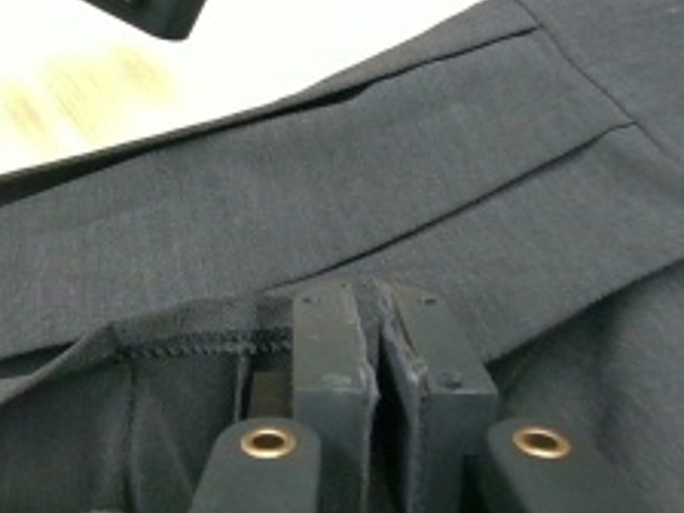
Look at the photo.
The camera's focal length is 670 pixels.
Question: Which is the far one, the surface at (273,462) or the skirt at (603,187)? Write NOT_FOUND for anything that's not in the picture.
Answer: The skirt at (603,187).

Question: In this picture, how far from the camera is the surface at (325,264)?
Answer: About 20.3 cm.

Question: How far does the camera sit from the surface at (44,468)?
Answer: About 14.2 cm.

